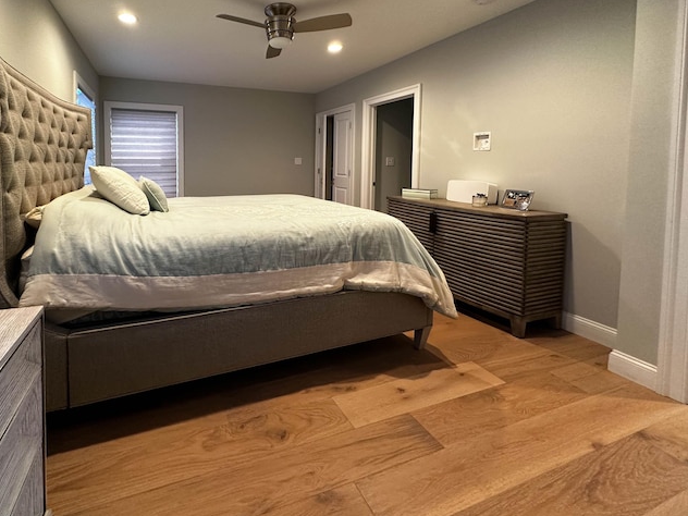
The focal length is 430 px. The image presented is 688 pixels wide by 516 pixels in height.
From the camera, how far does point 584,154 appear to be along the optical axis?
2.80 meters

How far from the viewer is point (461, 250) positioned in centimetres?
326

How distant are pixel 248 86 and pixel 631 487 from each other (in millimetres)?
6354

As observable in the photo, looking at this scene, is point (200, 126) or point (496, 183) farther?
point (200, 126)

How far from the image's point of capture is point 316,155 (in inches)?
276

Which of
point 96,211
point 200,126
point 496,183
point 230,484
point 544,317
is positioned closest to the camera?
point 230,484

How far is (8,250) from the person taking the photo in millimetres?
1530

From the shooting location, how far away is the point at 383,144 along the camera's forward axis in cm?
573

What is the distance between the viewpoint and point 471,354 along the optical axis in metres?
2.54

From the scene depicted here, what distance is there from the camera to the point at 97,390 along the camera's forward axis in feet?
5.43

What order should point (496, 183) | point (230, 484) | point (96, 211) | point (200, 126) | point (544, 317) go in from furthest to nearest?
point (200, 126), point (496, 183), point (544, 317), point (96, 211), point (230, 484)

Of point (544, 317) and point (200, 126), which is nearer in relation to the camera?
point (544, 317)

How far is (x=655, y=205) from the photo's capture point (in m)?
2.06

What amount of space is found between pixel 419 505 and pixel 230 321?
106 cm

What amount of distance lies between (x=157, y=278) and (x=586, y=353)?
2.43m

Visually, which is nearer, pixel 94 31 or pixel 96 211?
pixel 96 211

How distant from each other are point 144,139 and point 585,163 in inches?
222

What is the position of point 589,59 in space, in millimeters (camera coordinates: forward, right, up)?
(2736, 1557, 1261)

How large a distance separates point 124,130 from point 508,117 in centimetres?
513

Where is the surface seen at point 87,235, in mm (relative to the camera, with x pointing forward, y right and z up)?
(1669, -999, 87)

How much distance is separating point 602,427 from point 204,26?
160 inches

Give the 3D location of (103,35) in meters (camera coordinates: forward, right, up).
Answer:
(4.00, -2.24, 2.08)

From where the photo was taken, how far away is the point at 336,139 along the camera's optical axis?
6351 mm
